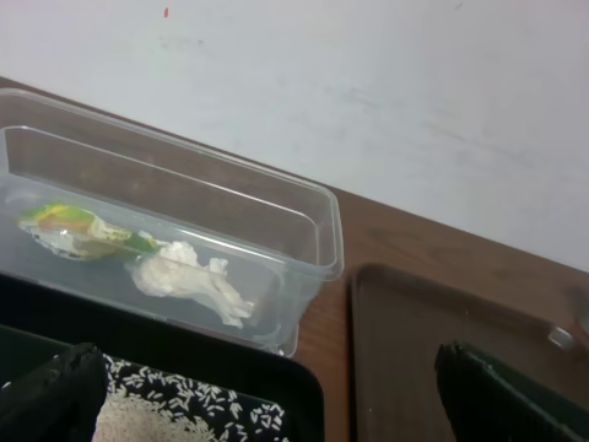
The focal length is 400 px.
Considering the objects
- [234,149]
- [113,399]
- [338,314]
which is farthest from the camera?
[234,149]

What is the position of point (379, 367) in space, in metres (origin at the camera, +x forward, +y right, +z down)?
(0.358, 0.075, 0.130)

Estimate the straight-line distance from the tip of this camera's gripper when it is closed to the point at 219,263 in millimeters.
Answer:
193

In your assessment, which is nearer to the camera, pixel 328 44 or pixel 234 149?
pixel 328 44

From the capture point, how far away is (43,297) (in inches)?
10.18

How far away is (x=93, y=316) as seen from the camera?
0.875ft

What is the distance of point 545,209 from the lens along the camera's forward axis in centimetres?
66.1

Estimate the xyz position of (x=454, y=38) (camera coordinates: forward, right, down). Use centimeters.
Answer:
(53.8, 21.1, -24.1)

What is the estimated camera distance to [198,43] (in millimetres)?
543

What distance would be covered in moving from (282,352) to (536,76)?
1.685ft

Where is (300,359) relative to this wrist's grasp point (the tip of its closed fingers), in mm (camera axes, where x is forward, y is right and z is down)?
(244, 11, 83)

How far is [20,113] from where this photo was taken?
1.125 ft

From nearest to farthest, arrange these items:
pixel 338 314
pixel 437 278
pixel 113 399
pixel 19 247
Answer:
1. pixel 113 399
2. pixel 19 247
3. pixel 338 314
4. pixel 437 278

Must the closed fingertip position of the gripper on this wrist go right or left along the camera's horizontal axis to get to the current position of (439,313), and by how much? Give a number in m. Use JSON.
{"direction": "right", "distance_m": 0.168}

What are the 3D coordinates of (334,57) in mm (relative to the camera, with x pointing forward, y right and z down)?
(551, 54, -225)

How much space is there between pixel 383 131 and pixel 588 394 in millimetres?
396

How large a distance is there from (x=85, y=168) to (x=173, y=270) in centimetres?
17.5

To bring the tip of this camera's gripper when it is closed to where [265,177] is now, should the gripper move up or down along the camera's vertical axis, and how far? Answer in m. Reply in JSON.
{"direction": "up", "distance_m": 0.076}

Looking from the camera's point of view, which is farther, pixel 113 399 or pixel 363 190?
pixel 363 190

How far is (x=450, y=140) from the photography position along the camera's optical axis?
1.993ft

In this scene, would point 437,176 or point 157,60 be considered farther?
point 437,176

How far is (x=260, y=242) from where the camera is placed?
42.0cm

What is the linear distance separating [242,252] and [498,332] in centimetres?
34.6

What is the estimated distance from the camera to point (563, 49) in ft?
1.79

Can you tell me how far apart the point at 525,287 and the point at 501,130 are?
0.753 ft

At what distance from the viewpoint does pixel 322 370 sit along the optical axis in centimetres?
33.7

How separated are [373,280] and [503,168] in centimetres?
32.5
